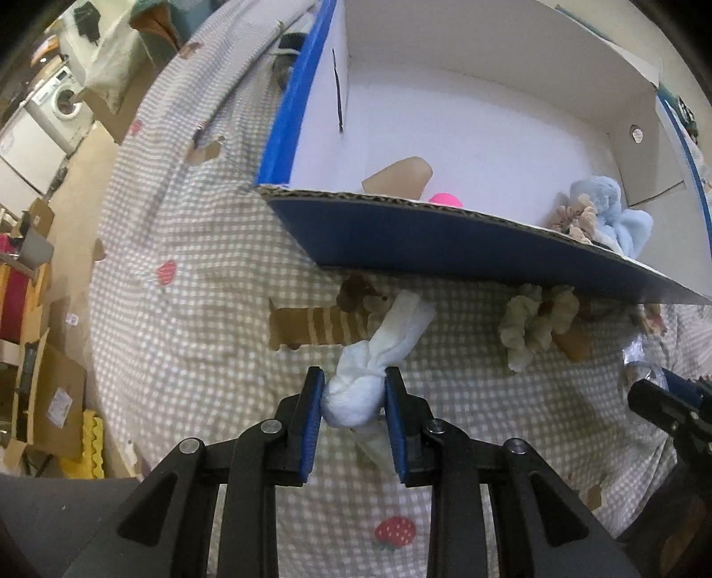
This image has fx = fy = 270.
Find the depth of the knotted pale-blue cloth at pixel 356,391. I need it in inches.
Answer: 3.9 in
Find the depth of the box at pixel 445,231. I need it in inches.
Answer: 3.1 in
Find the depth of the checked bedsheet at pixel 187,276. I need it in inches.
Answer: 6.8 in
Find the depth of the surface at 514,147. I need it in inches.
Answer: 7.2 in
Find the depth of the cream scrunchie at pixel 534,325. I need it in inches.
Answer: 5.7 in
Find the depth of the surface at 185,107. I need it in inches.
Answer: 8.0 in
